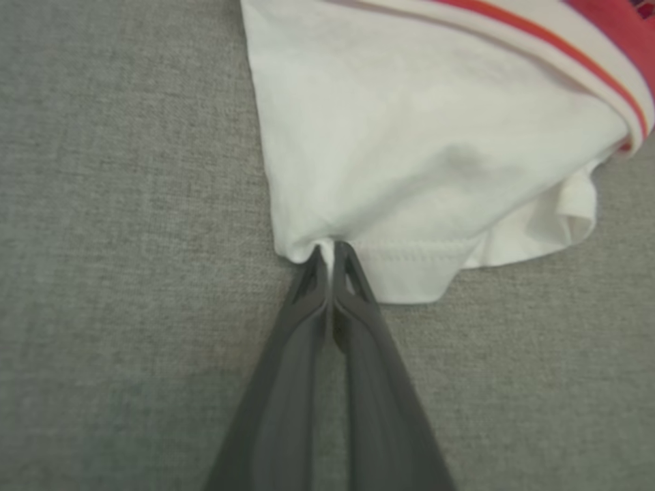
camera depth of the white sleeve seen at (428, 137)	9.7 cm
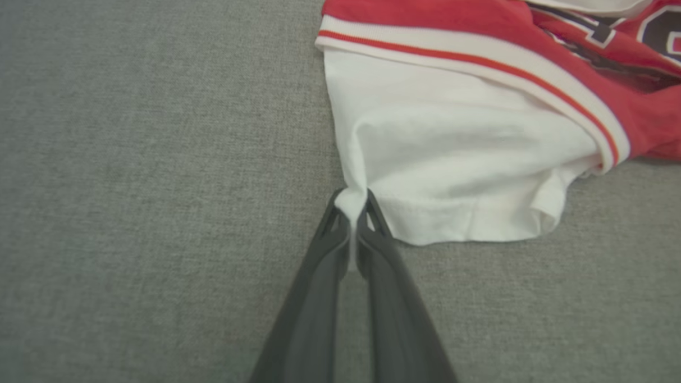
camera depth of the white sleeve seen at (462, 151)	10.3 cm
